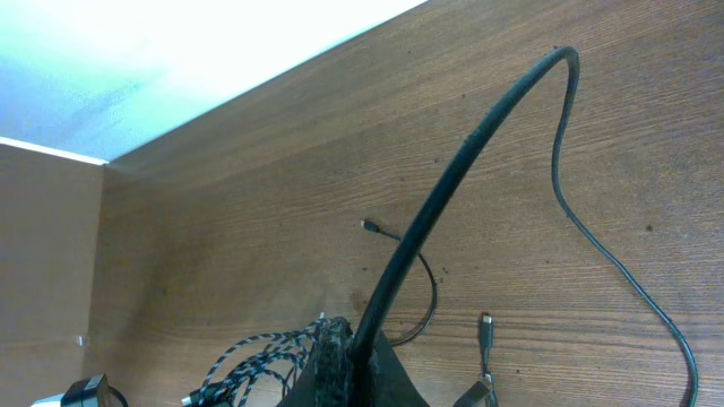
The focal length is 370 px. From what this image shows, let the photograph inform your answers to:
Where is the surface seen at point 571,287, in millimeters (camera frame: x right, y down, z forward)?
(193, 77, 331)

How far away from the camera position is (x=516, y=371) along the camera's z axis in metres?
0.344

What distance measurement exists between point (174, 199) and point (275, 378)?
42.6 cm

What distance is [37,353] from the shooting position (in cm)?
74.2

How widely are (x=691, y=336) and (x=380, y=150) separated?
13.52 inches

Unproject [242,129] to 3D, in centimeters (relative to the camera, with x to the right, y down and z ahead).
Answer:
(-20.3, -12.8, 64.2)

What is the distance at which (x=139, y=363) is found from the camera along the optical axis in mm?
693

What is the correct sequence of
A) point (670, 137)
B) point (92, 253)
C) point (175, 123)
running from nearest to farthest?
point (670, 137) < point (175, 123) < point (92, 253)

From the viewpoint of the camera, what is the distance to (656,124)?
317 millimetres

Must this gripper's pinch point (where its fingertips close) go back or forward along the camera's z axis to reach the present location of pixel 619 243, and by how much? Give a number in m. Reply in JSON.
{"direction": "forward", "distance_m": 0.222}

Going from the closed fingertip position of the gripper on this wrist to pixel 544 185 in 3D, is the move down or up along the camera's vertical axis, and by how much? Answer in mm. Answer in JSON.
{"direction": "up", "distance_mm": 51}

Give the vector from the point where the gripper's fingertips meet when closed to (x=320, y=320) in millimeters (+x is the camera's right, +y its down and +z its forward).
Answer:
(-48, 115, 371)

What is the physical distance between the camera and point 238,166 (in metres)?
0.630

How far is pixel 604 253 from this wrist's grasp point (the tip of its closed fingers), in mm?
314

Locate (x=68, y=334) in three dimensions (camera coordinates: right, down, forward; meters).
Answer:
(-0.630, 0.286, 0.789)

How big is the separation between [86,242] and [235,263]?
20.18 inches

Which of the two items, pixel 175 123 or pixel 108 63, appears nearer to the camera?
pixel 108 63

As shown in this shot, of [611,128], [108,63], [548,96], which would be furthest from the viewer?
[108,63]

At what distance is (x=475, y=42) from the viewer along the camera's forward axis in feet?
1.394

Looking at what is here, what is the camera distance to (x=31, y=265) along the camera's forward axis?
762 mm

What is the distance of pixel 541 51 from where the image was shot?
1.253 feet

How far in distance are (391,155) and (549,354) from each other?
0.270m

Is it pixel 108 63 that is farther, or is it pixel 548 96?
pixel 108 63

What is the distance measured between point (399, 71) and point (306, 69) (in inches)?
6.89

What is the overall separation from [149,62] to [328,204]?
36.2 cm

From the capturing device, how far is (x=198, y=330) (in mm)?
612

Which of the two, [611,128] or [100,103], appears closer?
[611,128]
